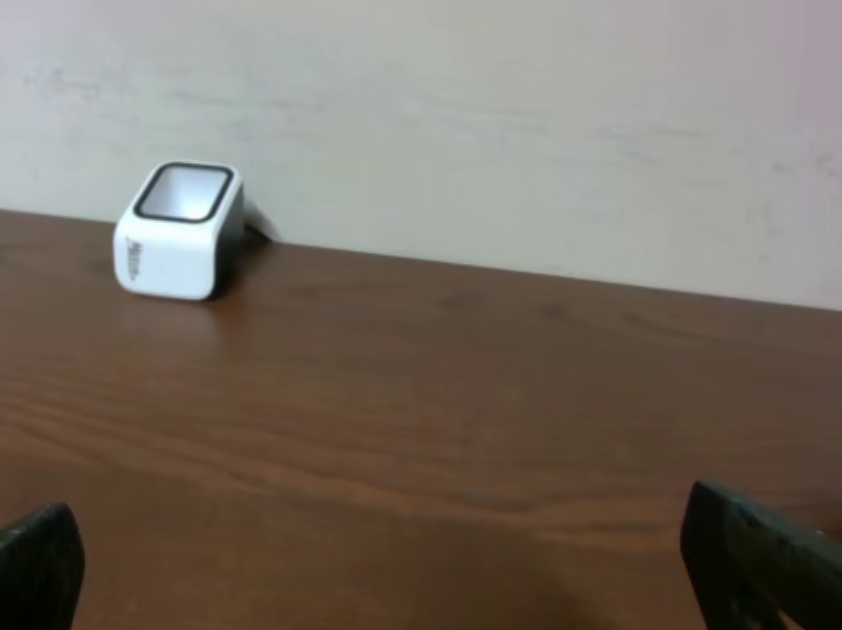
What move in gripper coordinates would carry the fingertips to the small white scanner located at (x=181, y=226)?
Left by 0.155 metres, down by 0.054 metres and forward by 0.399 metres.

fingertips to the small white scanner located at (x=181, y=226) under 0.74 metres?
Yes.

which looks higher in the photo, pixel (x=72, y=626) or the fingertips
The fingertips.

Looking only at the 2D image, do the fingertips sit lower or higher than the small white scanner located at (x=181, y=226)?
Lower.

